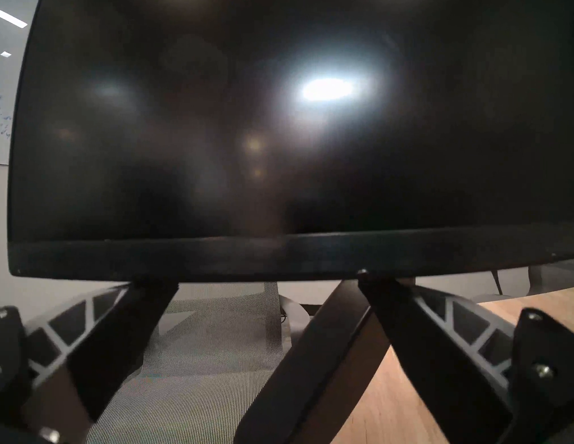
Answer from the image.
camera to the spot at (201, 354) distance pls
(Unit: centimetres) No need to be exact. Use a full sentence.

The spot at (201, 354) appears at a camera distance of 88 centimetres.

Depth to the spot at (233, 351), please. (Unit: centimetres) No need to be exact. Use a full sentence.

The spot at (233, 351) has a depth from the camera of 91 centimetres.

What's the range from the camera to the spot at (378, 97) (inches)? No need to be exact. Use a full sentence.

In camera coordinates, the spot at (378, 97) has a depth of 3 inches.

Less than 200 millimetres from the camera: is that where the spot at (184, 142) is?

yes

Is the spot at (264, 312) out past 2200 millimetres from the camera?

no

